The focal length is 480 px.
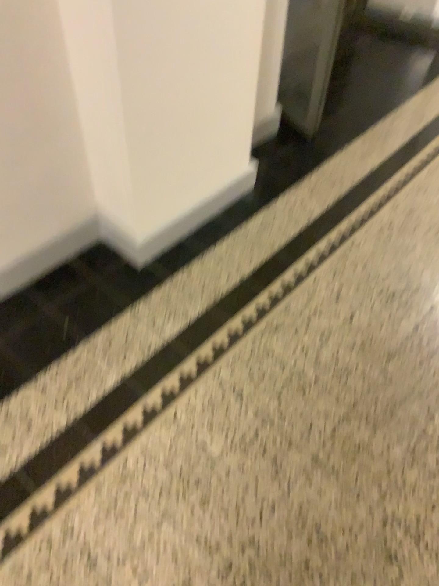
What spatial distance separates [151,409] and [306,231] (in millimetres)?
983

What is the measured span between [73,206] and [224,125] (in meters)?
0.65

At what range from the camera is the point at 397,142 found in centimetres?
229

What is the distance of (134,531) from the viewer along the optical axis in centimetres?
134

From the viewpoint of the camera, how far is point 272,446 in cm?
143

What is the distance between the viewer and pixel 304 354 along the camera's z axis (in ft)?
5.47

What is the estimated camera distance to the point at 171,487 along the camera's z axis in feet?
4.34

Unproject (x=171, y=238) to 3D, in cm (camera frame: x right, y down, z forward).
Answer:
(-19, -19, 192)

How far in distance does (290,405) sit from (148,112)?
1.03m

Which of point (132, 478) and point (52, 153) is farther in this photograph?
point (52, 153)

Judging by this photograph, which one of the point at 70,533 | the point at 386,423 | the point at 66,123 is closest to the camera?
the point at 70,533

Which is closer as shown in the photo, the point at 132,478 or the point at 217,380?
the point at 132,478

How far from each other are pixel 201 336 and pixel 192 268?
32 centimetres

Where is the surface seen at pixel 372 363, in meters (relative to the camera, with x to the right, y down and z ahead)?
(0.52, 0.26, 1.63)

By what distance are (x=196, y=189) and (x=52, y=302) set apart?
27.5 inches

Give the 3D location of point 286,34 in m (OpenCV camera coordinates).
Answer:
(0.32, -1.20, 2.30)

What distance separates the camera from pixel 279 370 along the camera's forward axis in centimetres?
162

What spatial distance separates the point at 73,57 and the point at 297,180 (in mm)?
1078

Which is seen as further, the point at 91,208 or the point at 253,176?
the point at 253,176

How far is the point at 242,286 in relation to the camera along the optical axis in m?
1.92

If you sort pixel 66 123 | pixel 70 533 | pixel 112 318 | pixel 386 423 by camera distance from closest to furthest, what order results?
pixel 70 533, pixel 386 423, pixel 66 123, pixel 112 318

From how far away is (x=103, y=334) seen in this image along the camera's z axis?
1.73 metres

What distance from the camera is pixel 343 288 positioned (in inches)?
73.0
